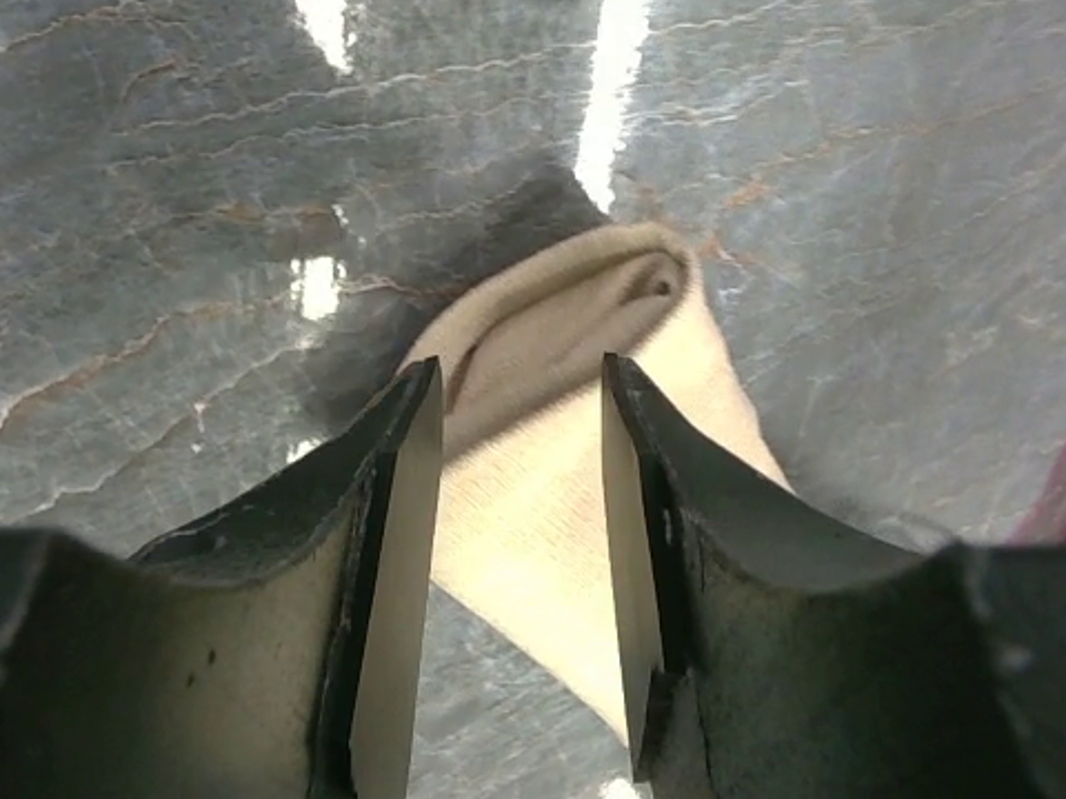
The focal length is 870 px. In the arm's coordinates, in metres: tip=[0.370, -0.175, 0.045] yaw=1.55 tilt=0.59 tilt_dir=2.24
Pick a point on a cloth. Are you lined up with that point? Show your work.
Cloth: at (520, 345)
Going straight down, the gripper lands at: (439, 285)
Error right in the image ≈ 0.013 m
Error up in the image ≈ -0.013 m
Image right, in the arm's axes = (cos(yaw), sin(yaw)) = (cos(1.55), sin(1.55)) = (0.021, 1.000)
Image up, in the arm's axes = (-sin(yaw), cos(yaw)) = (-1.000, 0.021)
Move = error right × image right + error up × image up = 0.013 × (0.021, 1.000) + (-0.013) × (-1.000, 0.021) = (0.013, 0.013) m
Target = tip + move = (0.370, -0.175) + (0.013, 0.013) = (0.383, -0.162) m
Length of the move = √(0.013² + 0.013²) = 0.018 m
Lined up (within 0.02 m)? 0.018 < 0.02, so yes
